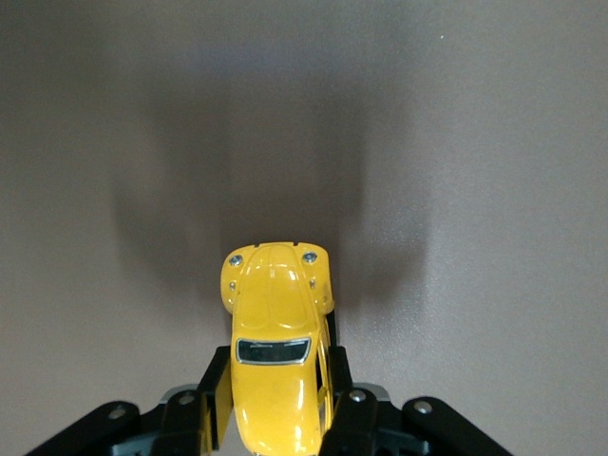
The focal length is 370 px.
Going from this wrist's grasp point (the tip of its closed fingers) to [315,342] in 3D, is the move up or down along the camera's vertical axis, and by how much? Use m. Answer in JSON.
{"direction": "up", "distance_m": 0.019}

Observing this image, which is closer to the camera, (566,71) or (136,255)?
(566,71)

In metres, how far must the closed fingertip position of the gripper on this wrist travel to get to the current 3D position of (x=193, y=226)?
0.07

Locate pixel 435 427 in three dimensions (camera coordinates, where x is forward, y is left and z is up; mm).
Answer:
(98, -35, -53)

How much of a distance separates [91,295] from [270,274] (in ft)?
0.32

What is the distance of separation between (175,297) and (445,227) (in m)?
0.13

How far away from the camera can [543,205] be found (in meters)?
0.15

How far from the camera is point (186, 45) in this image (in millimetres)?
150

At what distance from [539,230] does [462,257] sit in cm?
3.3

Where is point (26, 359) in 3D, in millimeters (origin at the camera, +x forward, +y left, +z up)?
(185, 142, -66)

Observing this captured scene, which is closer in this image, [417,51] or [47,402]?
[417,51]

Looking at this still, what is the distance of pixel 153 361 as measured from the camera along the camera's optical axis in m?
0.18

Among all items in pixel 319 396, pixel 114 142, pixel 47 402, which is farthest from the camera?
pixel 47 402

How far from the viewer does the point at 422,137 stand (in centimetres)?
14.9

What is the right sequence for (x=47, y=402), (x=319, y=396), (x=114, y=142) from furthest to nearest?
1. (x=47, y=402)
2. (x=114, y=142)
3. (x=319, y=396)

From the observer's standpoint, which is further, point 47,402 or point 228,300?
point 47,402

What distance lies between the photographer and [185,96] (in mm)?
154

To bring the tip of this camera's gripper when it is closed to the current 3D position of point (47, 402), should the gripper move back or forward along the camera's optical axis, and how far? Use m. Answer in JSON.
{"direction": "forward", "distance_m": 0.025}

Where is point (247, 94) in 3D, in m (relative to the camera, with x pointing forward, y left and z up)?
(0.152, 0.024, 0.056)

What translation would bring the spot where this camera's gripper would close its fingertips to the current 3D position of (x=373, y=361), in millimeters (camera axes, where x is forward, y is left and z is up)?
(6, -42, -1)

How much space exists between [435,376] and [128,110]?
7.12 inches

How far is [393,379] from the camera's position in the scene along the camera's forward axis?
17.0 cm

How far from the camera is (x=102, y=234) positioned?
16.9 centimetres

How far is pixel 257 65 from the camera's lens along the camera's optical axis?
0.15 m

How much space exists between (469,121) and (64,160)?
0.575 feet

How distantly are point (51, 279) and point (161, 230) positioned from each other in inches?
2.45

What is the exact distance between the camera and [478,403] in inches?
6.66
